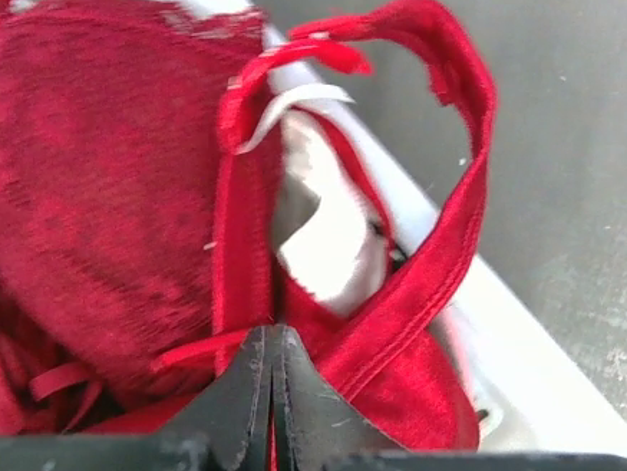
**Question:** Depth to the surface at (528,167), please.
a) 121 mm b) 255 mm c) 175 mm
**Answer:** b

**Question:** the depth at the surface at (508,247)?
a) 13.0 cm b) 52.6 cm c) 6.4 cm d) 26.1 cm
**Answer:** d

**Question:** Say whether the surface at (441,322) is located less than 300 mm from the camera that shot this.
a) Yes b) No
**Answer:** a

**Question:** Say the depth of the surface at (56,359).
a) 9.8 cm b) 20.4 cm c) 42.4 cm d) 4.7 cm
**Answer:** b

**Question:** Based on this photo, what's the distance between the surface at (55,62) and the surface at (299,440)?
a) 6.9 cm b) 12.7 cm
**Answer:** b

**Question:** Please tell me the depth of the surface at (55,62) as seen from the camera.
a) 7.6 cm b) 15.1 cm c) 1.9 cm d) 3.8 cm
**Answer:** b

